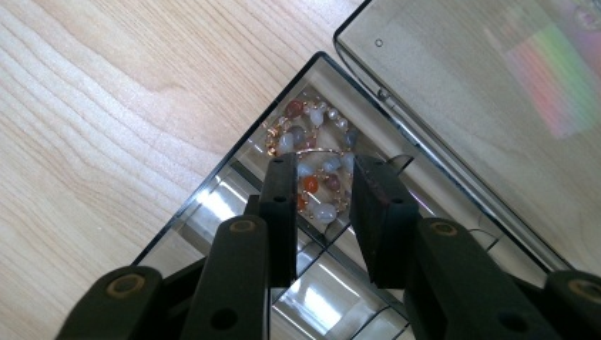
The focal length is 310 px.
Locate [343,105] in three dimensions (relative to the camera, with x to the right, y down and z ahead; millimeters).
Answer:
(23, -33, 160)

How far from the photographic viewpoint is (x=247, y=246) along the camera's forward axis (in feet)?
0.21

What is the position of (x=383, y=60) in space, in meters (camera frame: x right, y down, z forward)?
(0.043, -0.056, 0.158)

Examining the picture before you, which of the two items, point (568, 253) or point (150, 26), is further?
point (568, 253)

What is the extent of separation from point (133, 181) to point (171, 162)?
24 millimetres

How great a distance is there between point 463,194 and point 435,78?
64 mm

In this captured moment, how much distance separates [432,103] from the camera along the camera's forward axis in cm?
16.2

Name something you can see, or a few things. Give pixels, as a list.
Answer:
- clear compartmented box (212, 205)

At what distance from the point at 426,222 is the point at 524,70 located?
0.14m

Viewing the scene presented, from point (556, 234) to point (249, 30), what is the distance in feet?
0.66

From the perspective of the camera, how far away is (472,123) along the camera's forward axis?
0.16 meters

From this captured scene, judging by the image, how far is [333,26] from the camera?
15.5 cm

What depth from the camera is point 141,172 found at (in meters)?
0.17

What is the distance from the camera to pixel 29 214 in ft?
0.56

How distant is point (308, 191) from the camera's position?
166 mm

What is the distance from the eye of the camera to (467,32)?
6.15 inches
